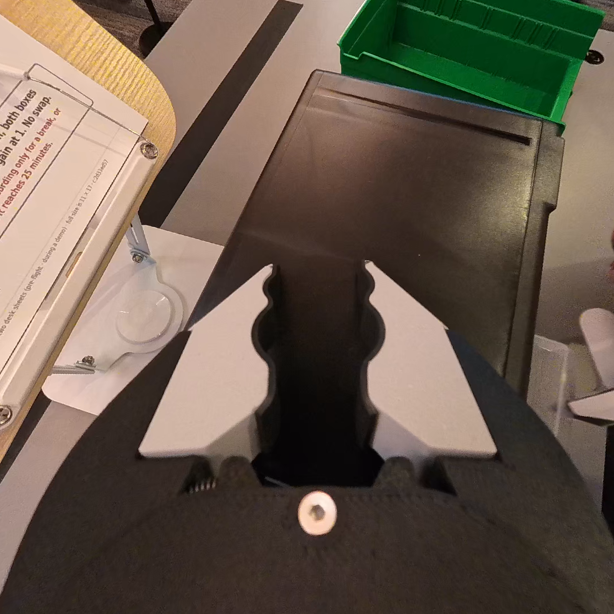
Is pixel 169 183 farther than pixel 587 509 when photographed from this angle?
Yes

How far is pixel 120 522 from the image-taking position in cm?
5.4

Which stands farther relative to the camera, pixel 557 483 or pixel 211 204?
pixel 211 204

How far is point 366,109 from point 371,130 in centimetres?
1.7

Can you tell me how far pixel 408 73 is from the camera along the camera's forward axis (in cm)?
35.2

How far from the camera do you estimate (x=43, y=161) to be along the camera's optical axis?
204mm

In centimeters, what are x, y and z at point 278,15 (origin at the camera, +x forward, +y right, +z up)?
(53.5, -5.0, 52.0)

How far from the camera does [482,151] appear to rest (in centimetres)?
17.3

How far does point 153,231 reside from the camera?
1.343 feet

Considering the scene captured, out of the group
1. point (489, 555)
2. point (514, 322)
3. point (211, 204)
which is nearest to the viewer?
point (489, 555)

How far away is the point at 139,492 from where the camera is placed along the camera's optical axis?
0.058 metres

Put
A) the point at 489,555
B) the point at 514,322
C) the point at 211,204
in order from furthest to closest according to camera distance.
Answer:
the point at 211,204, the point at 514,322, the point at 489,555

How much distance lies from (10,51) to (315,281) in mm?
243

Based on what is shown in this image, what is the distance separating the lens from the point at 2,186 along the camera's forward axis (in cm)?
19.2

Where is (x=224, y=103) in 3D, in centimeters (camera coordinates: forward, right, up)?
(47.7, -12.8, 31.9)

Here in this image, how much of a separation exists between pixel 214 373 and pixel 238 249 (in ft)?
0.311

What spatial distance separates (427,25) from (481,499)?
64.6 centimetres

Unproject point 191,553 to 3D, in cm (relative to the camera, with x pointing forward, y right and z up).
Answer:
(4.7, -1.7, -3.6)

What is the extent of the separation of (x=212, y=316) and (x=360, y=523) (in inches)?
2.81

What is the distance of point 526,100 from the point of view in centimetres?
45.6

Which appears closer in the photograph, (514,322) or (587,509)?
(587,509)

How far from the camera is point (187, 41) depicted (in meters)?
0.520

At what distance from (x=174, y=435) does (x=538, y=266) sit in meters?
0.175
